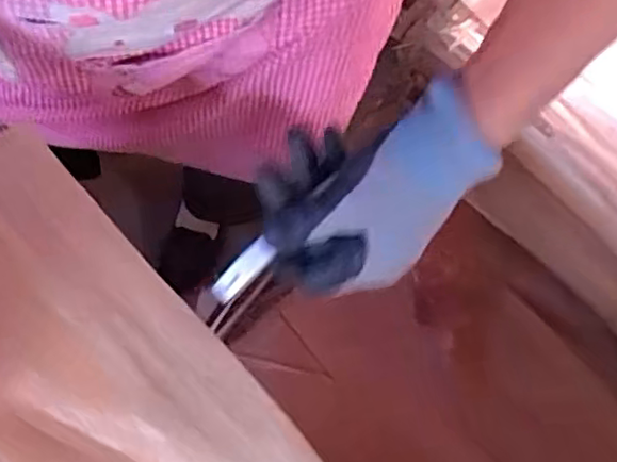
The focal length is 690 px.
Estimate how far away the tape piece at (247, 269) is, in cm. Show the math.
Opposite edges: (215, 299), (272, 245)
Actual size ~ 4.7 cm
Apparent size = sqrt((272 - 215)**2 + (299 - 245)**2) = 79 px
Depth = focal length * actual size / apparent size = 690 * 4.7 / 79 = 41.1 cm
